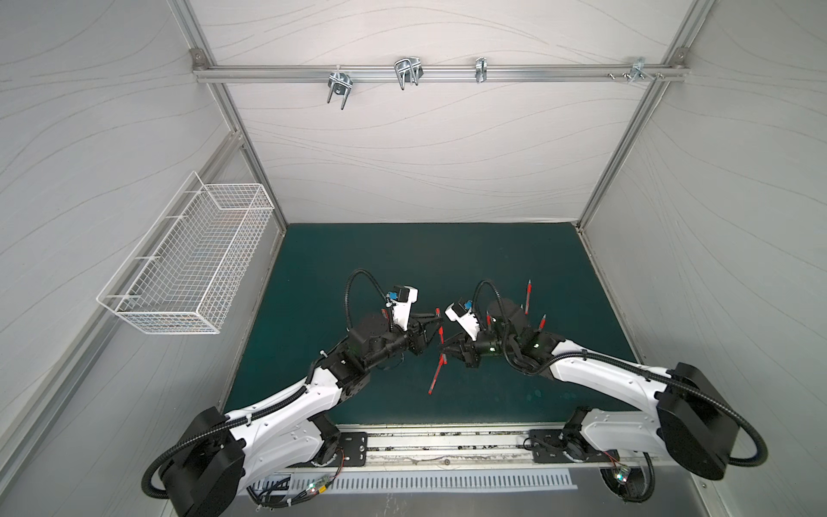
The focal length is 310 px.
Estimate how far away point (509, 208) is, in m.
1.218
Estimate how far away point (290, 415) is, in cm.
48.7
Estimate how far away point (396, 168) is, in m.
1.082
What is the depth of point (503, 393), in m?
0.836
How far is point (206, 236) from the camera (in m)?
0.769
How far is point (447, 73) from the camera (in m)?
0.808
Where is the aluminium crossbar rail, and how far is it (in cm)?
(201, 73), 78.7 cm
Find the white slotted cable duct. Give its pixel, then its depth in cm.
(294, 483), 71.1 cm
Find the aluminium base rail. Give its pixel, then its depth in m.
(391, 448), 0.765 m
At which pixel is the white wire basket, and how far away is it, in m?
(188, 272), 0.700 m
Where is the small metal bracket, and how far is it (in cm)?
(481, 75), 79.7 cm
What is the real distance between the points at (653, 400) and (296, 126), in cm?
105.8
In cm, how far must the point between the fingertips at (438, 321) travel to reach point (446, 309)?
4.5
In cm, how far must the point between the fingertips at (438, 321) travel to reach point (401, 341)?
12.0
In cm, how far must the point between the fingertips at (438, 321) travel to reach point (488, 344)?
12.9
